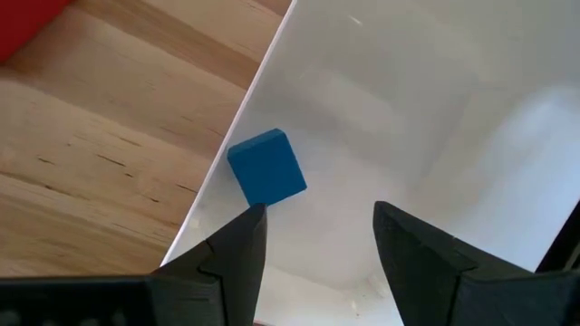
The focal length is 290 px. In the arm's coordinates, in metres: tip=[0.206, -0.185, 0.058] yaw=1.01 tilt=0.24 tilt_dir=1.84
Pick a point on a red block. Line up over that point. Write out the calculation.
Red block: at (24, 14)
Where the gripper would land: (303, 186)
Offset right in the picture: about -0.121 m
Offset up in the picture: about 0.078 m
Picture right, in the arm's axes = (cos(yaw), sin(yaw)) = (cos(1.01), sin(1.01)) = (0.532, 0.847)
Picture up, in the arm's axes = (-sin(yaw), cos(yaw)) = (-0.847, 0.532)
Move = offset right * picture right + offset up * picture up = -0.121 * (0.532, 0.847) + 0.078 * (-0.847, 0.532) = (-0.130, -0.061) m
Goal = tip + move = (0.206, -0.185) + (-0.130, -0.061) = (0.076, -0.246) m
Distance to move = sqrt((-0.130)^2 + (-0.061)^2) = 0.144 m
Already lined up (within 0.02 m)? 0.144 >= 0.02, so no
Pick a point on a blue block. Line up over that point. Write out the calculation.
Blue block: at (263, 161)
Where the gripper would land: (303, 186)
Offset right in the picture: about -0.020 m
Offset up in the picture: about 0.013 m
Picture right, in the arm's axes = (cos(yaw), sin(yaw)) = (cos(1.01), sin(1.01)) = (0.532, 0.847)
Picture up, in the arm's axes = (-sin(yaw), cos(yaw)) = (-0.847, 0.532)
Move = offset right * picture right + offset up * picture up = -0.020 * (0.532, 0.847) + 0.013 * (-0.847, 0.532) = (-0.022, -0.010) m
Goal = tip + move = (0.206, -0.185) + (-0.022, -0.010) = (0.184, -0.195) m
Distance to move = sqrt((-0.022)^2 + (-0.010)^2) = 0.024 m
Already lined up (within 0.02 m)? 0.024 >= 0.02, so no
